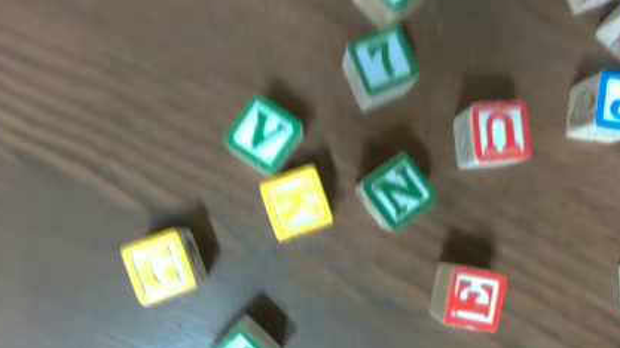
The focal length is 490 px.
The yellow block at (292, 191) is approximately 0.030 m in width.
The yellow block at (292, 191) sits 0.244 m from the camera.
